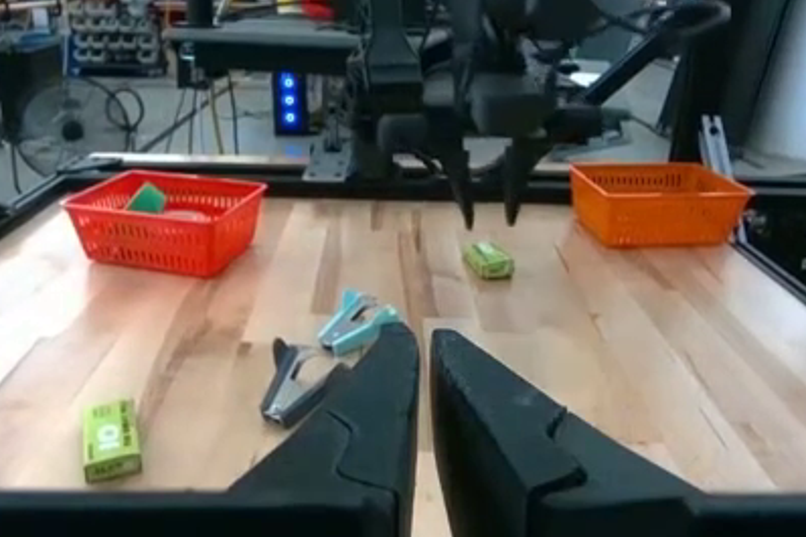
How far does the arm still need to advance before the fingertips are even with the yellow-green staple box at pixel column 112, row 440?
~18.7 centimetres
Measure how far the teal staple remover at pixel column 351, row 329 is from the gripper's fingertips.
~36.3 centimetres
Based on the wrist camera, what up or down move of the end effector aligns it with the yellow-green staple box at pixel column 112, row 440?
15.9 centimetres down
Sideways adjustment for the yellow-green staple box at pixel column 112, row 440?
14.2 centimetres left
